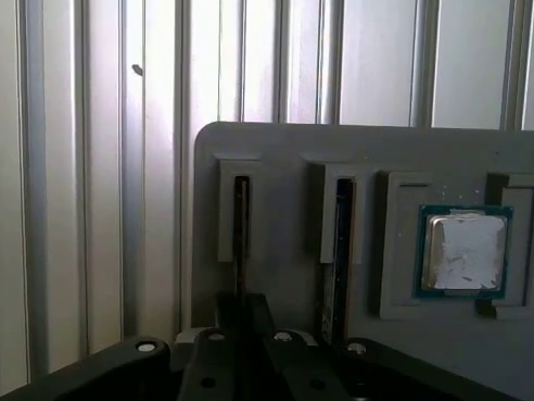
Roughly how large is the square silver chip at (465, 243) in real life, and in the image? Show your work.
Real size ≈ 3.1 cm
Edges: (461, 290), (468, 211)
Size in the image = sqrt((468 - 461)^2 + (290 - 211)^2) = 79 px
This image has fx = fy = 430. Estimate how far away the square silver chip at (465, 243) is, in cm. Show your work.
Depth = focal length * real size / size in the image = 430 * 3.1 / 79 = 16.9 cm
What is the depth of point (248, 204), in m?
0.163
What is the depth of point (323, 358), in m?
0.101
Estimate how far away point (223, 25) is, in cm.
17.0
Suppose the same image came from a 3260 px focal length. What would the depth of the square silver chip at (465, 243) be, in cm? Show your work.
Depth = focal length * real size / size in the image = 3260 * 3.1 / 79 = 127.9 cm
